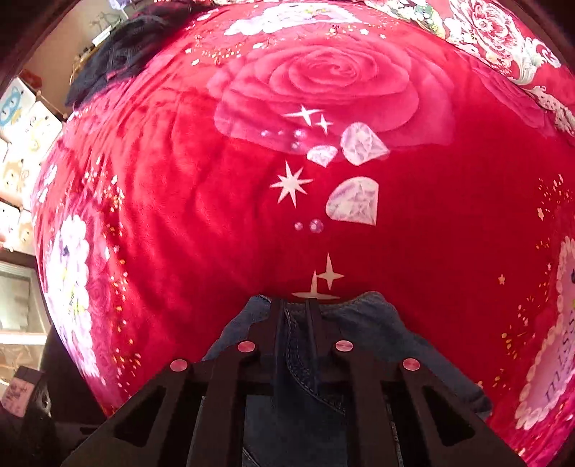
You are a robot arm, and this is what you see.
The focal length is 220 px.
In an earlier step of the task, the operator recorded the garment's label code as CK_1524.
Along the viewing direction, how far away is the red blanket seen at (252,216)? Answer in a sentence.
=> I'd estimate 14.5 cm.
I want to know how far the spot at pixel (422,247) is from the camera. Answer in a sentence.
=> The depth is 12.5 cm.
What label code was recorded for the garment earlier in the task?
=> The recorded label code was CK_1524.
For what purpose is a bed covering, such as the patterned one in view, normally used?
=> Keeping a person warm in bed.
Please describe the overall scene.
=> A bright red fabric decorated with roses, petals and white stars fills most of the view. A dark blue garment or cloth with visible seams lies on it near the dark gripper fingers, which have small red dots. Another dark item rests towards the upper left, beside some clutter at the edge of the scene.
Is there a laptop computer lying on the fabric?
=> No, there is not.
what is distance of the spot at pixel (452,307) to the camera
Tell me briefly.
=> About 11.5 cm.
